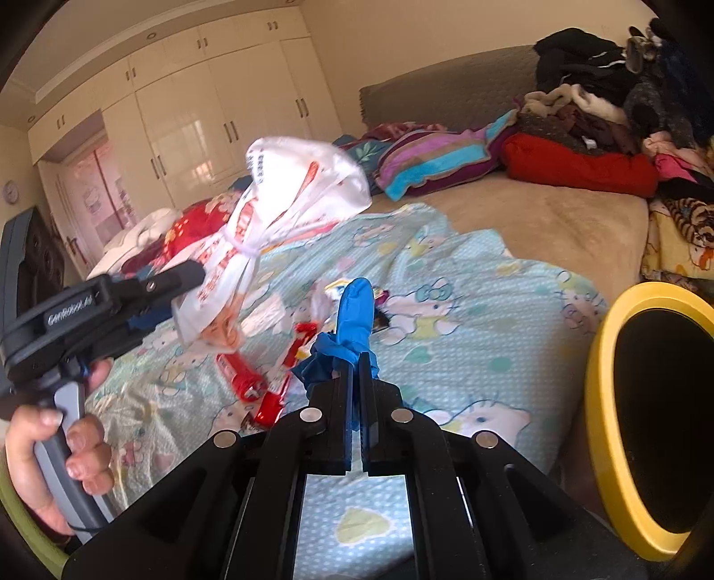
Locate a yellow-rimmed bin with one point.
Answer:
[643, 420]

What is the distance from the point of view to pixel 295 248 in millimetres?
593

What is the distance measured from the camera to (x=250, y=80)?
2015 millimetres

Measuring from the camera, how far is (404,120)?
164.5 cm

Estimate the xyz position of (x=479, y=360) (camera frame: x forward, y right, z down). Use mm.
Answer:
(229, 114, 62)

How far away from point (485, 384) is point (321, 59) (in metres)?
3.400

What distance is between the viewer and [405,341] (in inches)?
11.07

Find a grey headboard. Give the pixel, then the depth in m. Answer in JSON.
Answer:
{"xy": [446, 89], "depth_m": 1.265}

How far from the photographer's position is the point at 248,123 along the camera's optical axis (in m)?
2.228

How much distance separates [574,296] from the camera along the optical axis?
0.243 m

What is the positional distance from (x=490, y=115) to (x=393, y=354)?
1.517 metres

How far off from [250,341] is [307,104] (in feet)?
9.808

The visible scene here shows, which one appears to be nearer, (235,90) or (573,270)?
(573,270)

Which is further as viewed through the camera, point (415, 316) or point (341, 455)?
point (415, 316)

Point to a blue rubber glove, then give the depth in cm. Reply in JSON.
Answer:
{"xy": [353, 312], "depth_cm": 14.0}

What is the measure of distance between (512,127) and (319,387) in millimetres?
935

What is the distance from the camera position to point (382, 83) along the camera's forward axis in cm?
174.0

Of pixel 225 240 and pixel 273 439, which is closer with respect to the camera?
pixel 273 439

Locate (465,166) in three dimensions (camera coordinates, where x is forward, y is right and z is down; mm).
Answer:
(689, 322, -369)

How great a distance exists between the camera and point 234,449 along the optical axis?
0.202 ft
